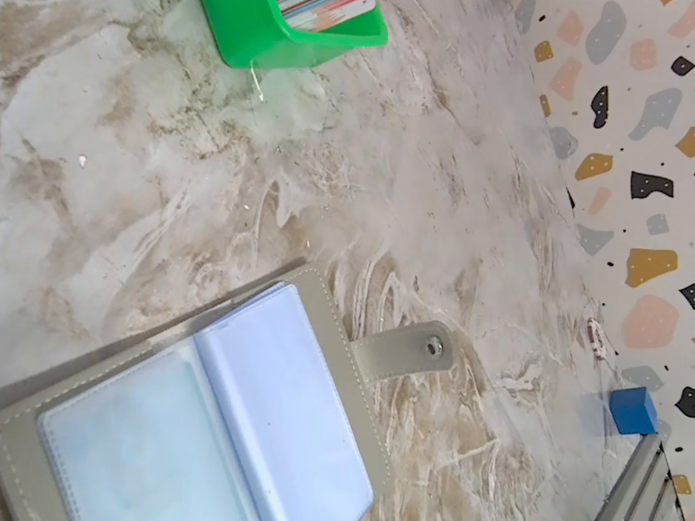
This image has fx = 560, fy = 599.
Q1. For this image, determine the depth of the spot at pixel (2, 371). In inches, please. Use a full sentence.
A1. The image puts the spot at pixel (2, 371) at a depth of 5.6 inches.

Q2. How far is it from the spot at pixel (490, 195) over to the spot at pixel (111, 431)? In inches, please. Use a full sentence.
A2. In the real scene, the spot at pixel (490, 195) and the spot at pixel (111, 431) are separated by 15.0 inches, point to point.

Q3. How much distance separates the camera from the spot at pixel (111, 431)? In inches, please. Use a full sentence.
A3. Measured from the camera, the spot at pixel (111, 431) is 5.9 inches away.

